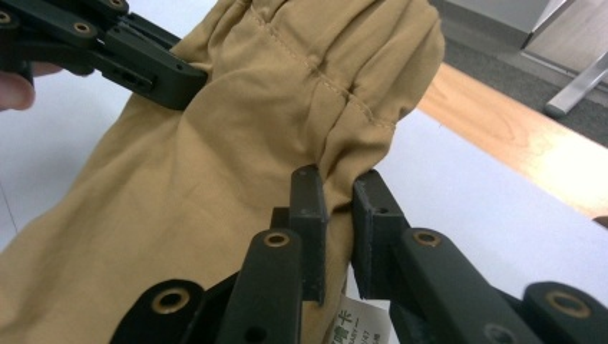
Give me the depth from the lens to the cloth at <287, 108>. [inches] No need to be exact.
~4 inches
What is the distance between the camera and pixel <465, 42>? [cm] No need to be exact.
~136 centimeters
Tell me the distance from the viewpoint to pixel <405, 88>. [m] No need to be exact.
~0.09 meters
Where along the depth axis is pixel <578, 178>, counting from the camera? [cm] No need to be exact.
~26 centimeters
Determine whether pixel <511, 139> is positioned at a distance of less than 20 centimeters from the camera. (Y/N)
N
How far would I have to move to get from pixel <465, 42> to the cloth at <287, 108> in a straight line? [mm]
~1548 millimeters
